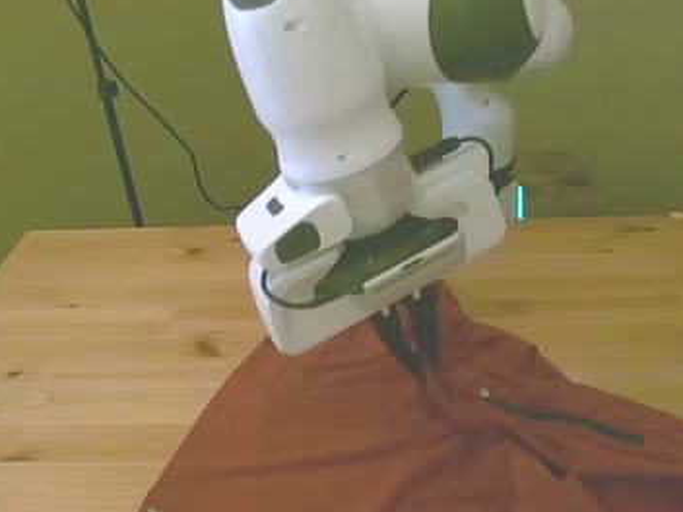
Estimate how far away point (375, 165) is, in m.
0.489
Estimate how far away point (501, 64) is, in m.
0.492
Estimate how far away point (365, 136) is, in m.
0.481
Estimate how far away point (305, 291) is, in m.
0.543
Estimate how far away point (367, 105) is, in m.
0.473
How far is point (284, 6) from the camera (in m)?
0.429
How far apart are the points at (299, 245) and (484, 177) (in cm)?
15.2
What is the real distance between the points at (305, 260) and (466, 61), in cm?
16.9
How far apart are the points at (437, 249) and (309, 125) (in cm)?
15.5
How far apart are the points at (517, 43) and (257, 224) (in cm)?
20.8
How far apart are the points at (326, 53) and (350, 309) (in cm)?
19.5
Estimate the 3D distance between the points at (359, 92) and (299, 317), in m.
0.171
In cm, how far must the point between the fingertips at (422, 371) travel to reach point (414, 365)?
2.4
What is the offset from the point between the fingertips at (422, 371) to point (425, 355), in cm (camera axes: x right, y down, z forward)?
0.2, -1.5, -2.1
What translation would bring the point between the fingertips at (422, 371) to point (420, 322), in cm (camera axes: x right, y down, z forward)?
-0.5, -4.4, -3.9
